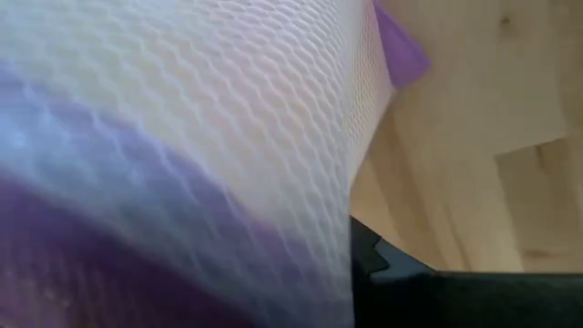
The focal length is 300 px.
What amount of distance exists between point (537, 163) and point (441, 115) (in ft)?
0.252

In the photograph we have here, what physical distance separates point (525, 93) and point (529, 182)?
68mm

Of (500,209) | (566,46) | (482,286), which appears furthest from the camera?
(500,209)

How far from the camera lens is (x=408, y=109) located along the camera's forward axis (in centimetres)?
21.9

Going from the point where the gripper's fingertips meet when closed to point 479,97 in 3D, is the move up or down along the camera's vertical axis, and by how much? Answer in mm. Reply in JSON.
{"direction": "up", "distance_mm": 65}

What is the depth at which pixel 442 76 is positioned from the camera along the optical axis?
0.204 meters

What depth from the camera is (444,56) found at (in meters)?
0.198

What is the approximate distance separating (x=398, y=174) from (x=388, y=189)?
17 millimetres

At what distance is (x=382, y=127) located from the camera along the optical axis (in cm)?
22.9

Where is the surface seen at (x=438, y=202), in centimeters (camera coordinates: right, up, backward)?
(12.2, -3.1, -24.3)

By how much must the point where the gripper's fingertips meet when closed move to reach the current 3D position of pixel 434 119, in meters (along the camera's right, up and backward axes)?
(0.095, 0.052, -0.108)

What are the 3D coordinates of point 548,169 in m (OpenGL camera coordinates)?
(0.186, -0.003, -0.210)

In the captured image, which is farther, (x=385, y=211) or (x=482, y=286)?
(x=385, y=211)

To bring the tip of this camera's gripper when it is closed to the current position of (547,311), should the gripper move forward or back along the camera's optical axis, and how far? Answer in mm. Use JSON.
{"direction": "back", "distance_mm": 73}

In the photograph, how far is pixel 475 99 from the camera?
0.204 meters

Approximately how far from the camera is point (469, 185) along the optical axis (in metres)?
0.230

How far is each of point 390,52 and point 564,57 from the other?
105 millimetres

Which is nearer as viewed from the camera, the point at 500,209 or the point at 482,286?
the point at 482,286

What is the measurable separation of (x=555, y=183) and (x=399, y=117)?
0.121 metres

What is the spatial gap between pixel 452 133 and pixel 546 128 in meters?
0.058

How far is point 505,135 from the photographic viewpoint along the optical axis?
208 millimetres

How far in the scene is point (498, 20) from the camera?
0.182m

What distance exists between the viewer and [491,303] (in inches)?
1.41

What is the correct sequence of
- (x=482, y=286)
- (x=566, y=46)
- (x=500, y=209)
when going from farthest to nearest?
(x=500, y=209)
(x=566, y=46)
(x=482, y=286)

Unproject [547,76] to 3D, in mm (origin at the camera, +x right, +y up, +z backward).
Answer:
(165, 57, -188)

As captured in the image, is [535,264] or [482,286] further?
[535,264]

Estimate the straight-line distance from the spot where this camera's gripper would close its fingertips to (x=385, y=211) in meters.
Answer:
0.169
